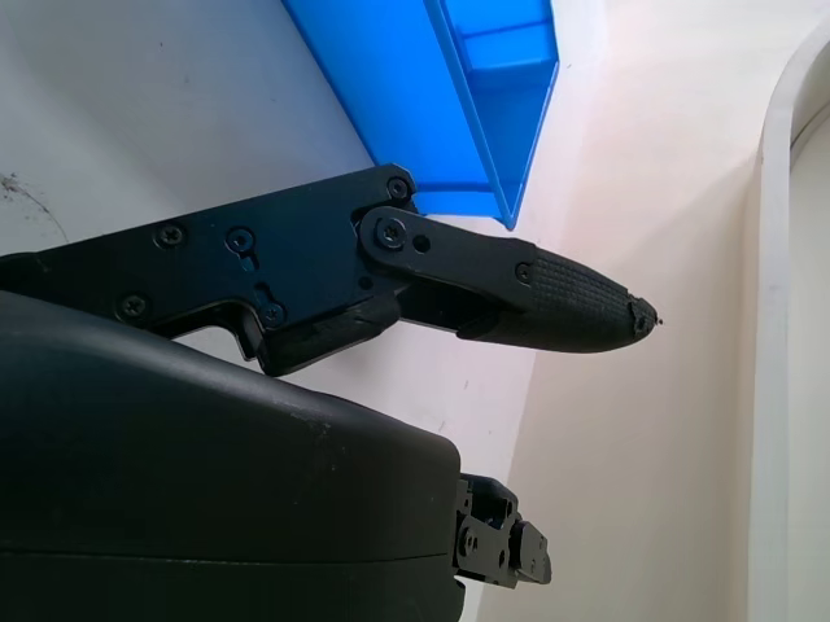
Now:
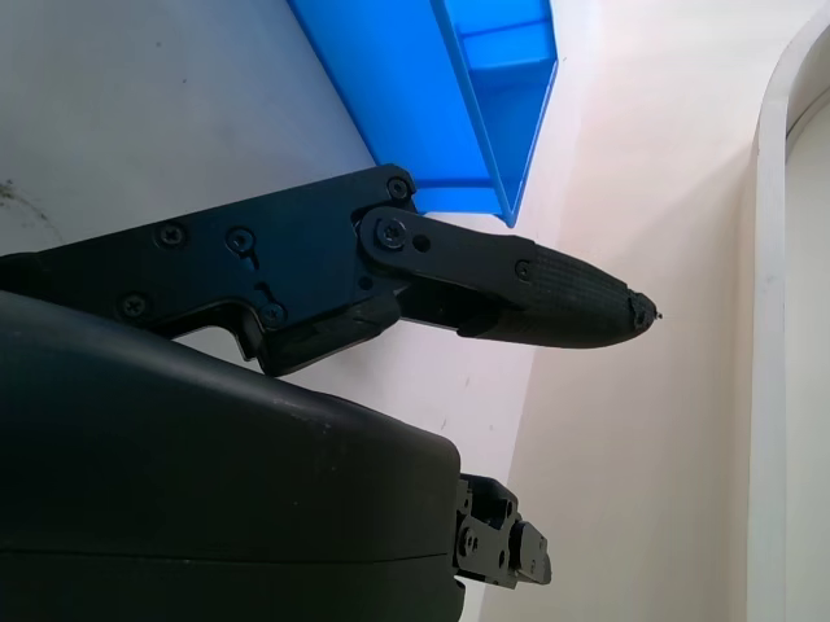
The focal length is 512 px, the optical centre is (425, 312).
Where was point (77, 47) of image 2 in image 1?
[81, 47]
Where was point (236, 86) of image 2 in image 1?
[238, 87]
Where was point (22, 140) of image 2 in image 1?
[26, 136]
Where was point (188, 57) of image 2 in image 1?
[191, 59]
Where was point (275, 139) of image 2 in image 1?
[276, 140]
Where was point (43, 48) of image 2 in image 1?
[49, 48]
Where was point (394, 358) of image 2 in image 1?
[393, 359]
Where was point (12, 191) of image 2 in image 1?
[15, 184]
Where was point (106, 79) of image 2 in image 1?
[110, 78]
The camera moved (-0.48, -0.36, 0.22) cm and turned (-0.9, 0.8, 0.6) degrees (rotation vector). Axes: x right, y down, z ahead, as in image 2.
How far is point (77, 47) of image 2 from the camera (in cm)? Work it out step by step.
Same point in image 1: (81, 47)
Lens distortion: small
Without the rotation = (81, 47) rotated by (0.9, -0.8, -0.6) degrees = (65, 38)
Disparity in x = 65 - 77 = -12 px
Pixels from centre = 65 - 425 = -360 px
Depth = (focal length · move right - pixels from centre · move ahead) / disparity = (512 · (-0.48) - (-360) · 0.22) / (-12) = (-245.76 - (-79.2)) / (-12) = -166.56 / (-12) = 13.9 cm
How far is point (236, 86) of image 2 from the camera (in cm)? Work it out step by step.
Same point in image 1: (238, 87)
Lens distortion: small
Without the rotation = (238, 87) rotated by (0.9, -0.8, -0.6) degrees = (226, 78)
Disparity in x = 226 - 236 = -10 px
Pixels from centre = 226 - 425 = -199 px
Depth = (focal length · move right - pixels from centre · move ahead) / disparity = (512 · (-0.48) - (-199) · 0.22) / (-10) = (-245.76 - (-43.78)) / (-10) = -201.98 / (-10) = 20.2 cm
